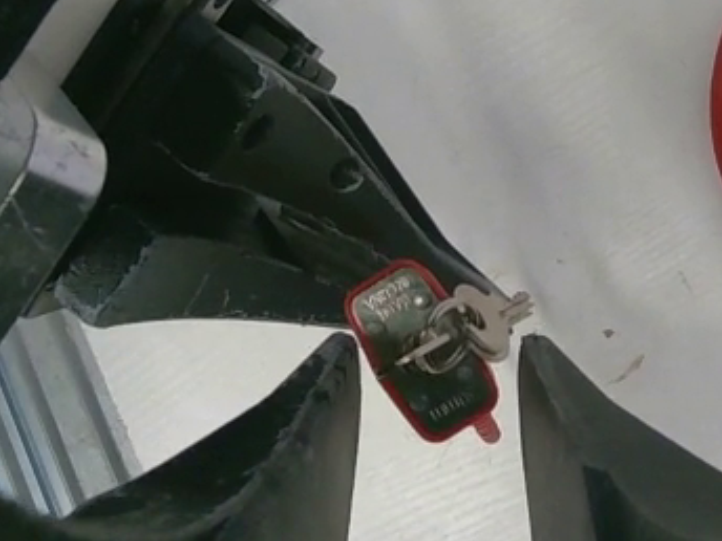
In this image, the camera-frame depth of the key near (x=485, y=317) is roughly 15.1 centimetres.
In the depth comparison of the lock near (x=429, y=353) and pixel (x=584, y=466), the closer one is pixel (x=584, y=466).
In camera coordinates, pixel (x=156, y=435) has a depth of 41.0 centimetres.
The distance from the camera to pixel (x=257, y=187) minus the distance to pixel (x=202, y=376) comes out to -24.2 centimetres.
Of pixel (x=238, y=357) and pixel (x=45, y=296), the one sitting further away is pixel (x=238, y=357).
